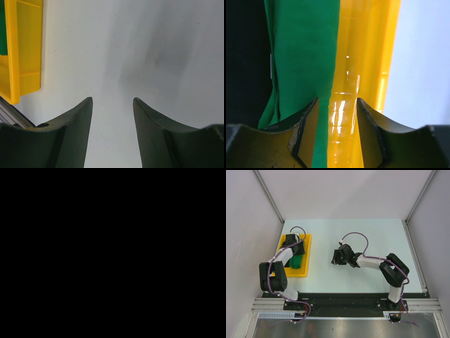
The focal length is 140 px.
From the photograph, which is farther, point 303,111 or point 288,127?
point 303,111

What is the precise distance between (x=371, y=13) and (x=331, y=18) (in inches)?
2.53

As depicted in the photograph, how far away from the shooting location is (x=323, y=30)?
13.9cm

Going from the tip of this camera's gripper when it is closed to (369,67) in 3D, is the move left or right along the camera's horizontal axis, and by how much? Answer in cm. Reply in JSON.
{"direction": "right", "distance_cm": 4.0}

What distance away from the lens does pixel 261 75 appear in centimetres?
16.1

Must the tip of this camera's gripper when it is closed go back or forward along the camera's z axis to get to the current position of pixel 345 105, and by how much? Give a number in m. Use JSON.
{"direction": "forward", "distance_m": 0.056}

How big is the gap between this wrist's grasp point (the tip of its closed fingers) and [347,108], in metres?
0.061

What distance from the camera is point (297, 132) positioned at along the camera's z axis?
2.87 inches

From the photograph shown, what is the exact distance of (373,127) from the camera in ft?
0.249

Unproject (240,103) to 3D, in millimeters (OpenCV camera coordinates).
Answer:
(-116, 21, 160)

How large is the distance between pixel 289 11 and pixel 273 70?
0.066 meters

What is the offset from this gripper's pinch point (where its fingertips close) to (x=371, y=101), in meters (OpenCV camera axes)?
(0.040, 0.002, 0.014)

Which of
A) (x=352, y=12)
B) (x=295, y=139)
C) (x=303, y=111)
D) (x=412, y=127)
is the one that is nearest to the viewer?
(x=295, y=139)

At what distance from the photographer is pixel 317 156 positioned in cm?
16.5

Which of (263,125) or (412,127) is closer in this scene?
(263,125)

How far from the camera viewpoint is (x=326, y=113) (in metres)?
0.161

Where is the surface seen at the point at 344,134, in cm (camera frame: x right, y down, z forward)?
(0.8, 7.8, 21.4)

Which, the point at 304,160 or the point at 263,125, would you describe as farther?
the point at 263,125

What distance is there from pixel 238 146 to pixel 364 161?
0.091m

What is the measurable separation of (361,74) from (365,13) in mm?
81

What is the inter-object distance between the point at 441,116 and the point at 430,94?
49 mm

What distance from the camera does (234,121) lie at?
0.540ft

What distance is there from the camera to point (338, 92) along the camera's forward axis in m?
0.204

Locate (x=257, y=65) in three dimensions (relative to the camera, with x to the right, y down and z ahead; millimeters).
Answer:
(-95, -22, 158)

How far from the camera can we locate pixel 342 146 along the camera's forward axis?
21.9 cm

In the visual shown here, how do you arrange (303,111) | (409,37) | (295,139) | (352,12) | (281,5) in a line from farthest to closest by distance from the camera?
(409,37)
(352,12)
(281,5)
(303,111)
(295,139)

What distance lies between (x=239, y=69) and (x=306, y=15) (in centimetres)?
9.7
